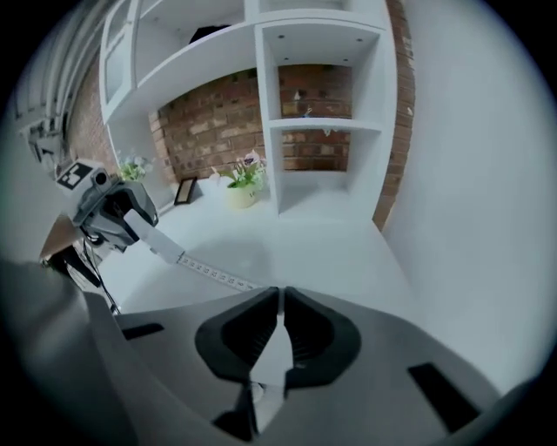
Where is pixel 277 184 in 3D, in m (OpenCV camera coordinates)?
(-0.011, -0.110, 0.355)

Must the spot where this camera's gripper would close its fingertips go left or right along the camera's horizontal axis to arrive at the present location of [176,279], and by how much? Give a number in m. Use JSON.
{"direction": "left", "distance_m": 0.231}

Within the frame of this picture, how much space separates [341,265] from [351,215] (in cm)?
18.7

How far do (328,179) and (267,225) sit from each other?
0.331 m

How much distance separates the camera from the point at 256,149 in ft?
1.777

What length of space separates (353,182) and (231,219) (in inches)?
16.96

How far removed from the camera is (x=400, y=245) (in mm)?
517

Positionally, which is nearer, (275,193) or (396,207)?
(275,193)

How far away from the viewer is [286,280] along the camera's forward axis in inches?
9.03

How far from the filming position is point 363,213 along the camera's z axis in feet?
1.141

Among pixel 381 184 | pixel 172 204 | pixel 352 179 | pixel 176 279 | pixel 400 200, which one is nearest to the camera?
pixel 176 279

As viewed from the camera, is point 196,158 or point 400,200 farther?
point 196,158

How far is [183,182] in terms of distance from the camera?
1.946 feet

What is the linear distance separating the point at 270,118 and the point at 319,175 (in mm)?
324

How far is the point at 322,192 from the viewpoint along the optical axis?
488mm

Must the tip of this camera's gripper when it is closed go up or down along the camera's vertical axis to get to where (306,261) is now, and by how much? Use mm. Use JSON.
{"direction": "down", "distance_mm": 23}

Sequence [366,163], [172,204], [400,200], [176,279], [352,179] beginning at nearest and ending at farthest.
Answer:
[176,279] < [366,163] < [352,179] < [400,200] < [172,204]

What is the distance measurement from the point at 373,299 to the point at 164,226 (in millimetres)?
700

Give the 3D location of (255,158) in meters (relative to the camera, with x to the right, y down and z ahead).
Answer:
(-0.091, -0.229, 0.431)

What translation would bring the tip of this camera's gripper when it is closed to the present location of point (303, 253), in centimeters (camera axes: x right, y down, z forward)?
(5.5, 0.9, 17.2)

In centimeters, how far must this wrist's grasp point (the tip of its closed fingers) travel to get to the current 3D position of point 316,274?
15.1

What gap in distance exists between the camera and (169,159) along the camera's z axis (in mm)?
604

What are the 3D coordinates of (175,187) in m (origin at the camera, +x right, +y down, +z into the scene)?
(-0.658, -0.226, 0.674)

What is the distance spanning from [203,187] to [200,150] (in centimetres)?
19.8

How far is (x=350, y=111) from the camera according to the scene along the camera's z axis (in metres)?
0.391

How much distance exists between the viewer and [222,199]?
0.547m

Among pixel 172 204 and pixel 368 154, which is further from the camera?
pixel 172 204
